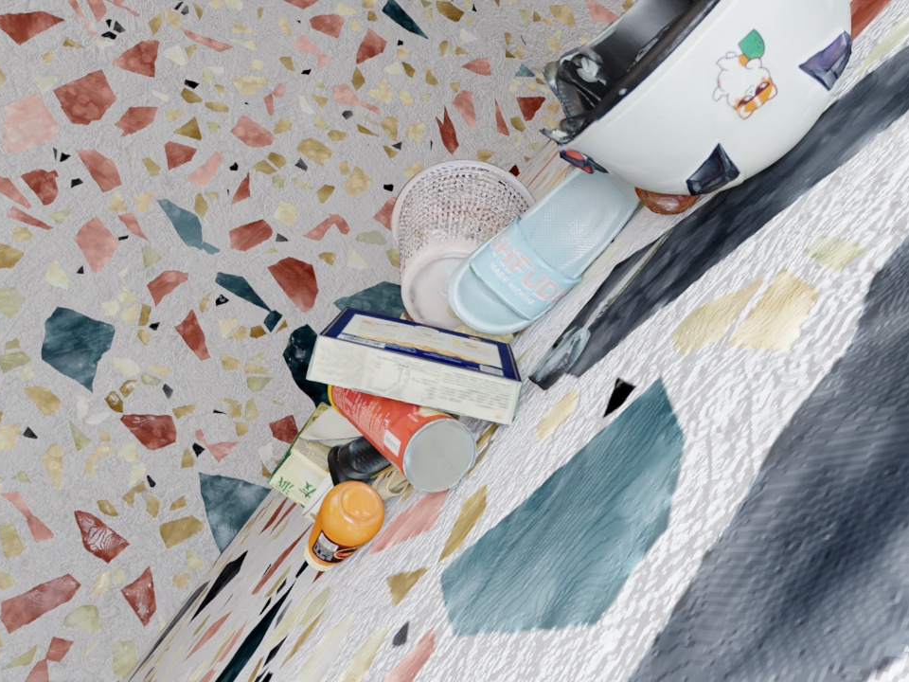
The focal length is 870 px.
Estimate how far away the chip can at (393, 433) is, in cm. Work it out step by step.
Edges: (331, 385), (442, 491)
Real size across the view ≈ 14.6 cm
Apparent size = √((442 − 331)² + (491 − 385)²) = 153 px
Distance = focal length × real size ÷ apparent size = 870 × 14.6 ÷ 153 = 83.0 cm
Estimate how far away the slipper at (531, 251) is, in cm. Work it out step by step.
Edges: (461, 320), (627, 186)
Real size across the view ≈ 22.7 cm
Apparent size = √((627 − 461)² + (320 − 186)²) = 213 px
Distance = focal length × real size ÷ apparent size = 870 × 22.7 ÷ 213 = 92.7 cm
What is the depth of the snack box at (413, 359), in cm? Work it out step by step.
Edges: (315, 342), (521, 389)
Real size across the view ≈ 20.0 cm
Apparent size = √((521 − 315)² + (389 − 342)²) = 211 px
Distance = focal length × real size ÷ apparent size = 870 × 20.0 ÷ 211 = 82.5 cm
